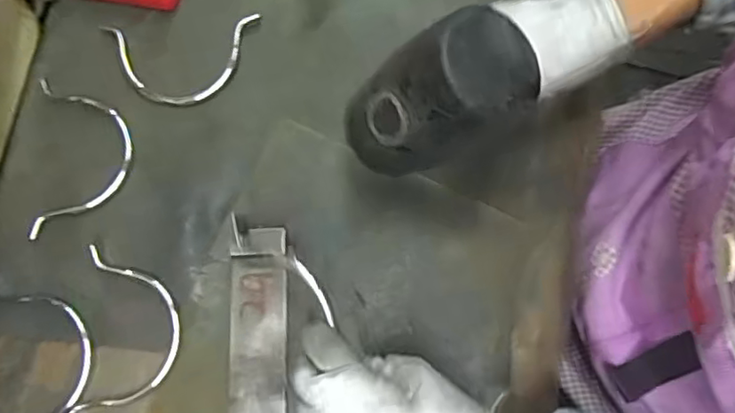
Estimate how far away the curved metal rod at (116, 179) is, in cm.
45.5
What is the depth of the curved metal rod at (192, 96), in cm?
47.4
